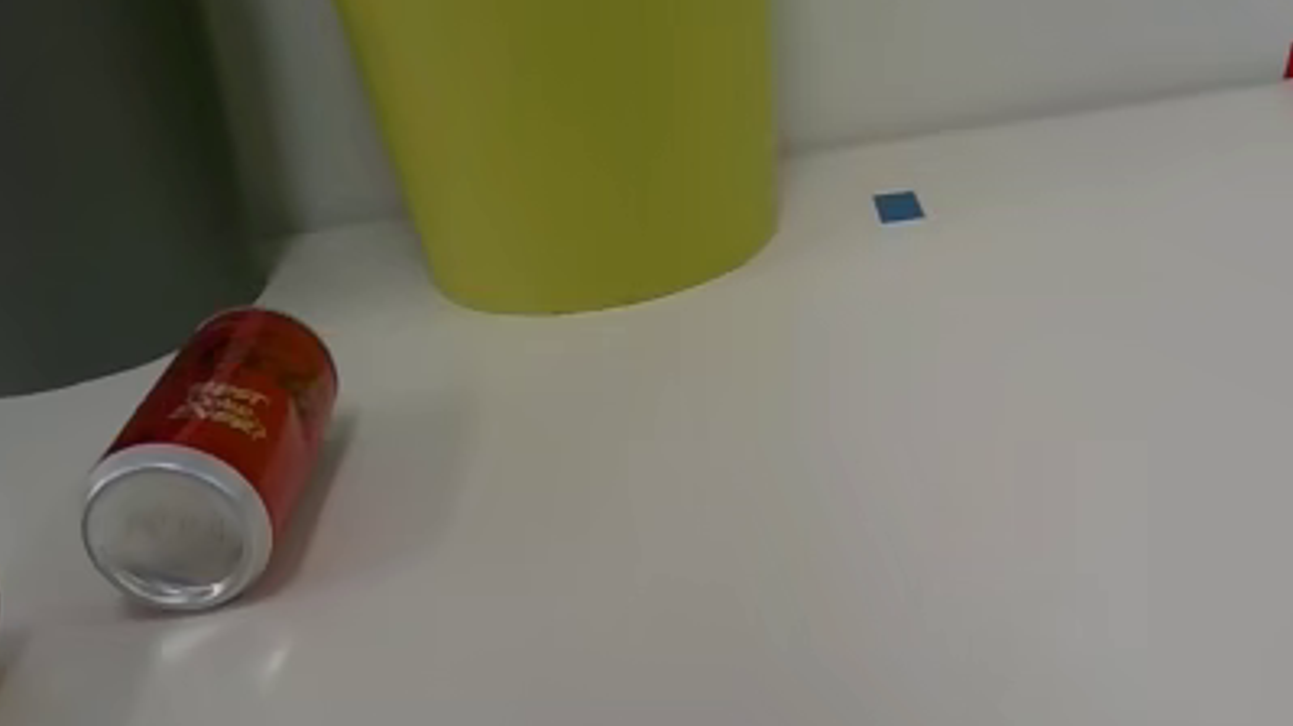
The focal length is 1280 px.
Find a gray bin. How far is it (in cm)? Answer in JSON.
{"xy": [66, 163], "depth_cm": 49.8}
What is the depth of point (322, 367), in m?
0.417
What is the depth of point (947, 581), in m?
0.321
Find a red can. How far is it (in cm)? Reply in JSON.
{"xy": [209, 474], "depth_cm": 33.6}
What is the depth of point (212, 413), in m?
0.355
